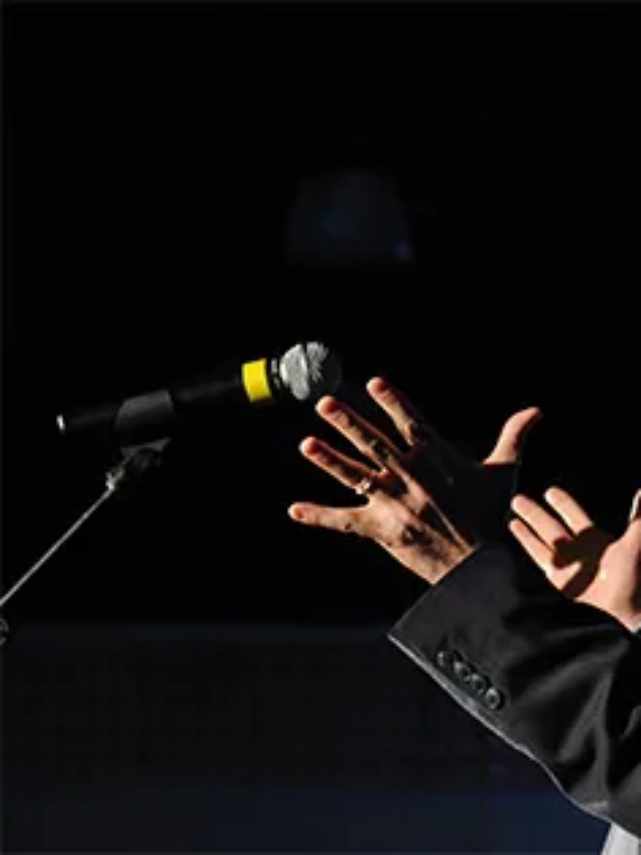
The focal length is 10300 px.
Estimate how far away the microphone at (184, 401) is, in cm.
711.7
